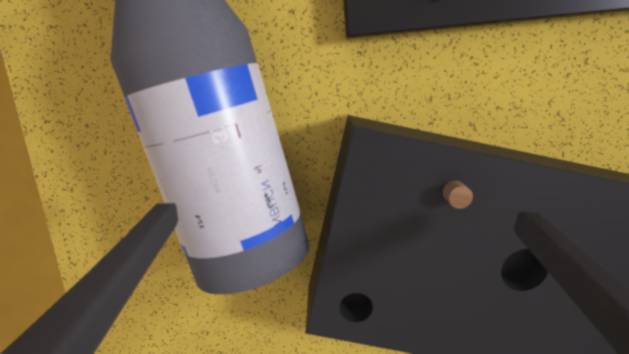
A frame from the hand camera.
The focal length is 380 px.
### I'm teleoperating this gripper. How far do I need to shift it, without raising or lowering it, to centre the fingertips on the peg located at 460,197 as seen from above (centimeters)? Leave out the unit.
4.0

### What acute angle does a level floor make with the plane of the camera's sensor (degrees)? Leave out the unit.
16

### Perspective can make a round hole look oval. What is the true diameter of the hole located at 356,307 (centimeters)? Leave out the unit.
1.3

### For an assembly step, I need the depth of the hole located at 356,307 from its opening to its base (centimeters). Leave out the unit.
1.0

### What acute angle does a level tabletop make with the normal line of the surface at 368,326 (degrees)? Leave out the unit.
90

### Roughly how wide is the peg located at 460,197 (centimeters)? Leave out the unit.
0.8

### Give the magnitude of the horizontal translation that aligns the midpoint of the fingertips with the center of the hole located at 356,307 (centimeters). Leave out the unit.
4.7

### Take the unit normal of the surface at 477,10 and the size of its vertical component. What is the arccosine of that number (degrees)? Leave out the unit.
0

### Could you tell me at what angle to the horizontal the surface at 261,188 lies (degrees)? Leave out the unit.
43

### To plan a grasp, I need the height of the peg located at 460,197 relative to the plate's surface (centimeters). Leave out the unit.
0.7

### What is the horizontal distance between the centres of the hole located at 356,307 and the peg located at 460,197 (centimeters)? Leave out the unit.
5.9

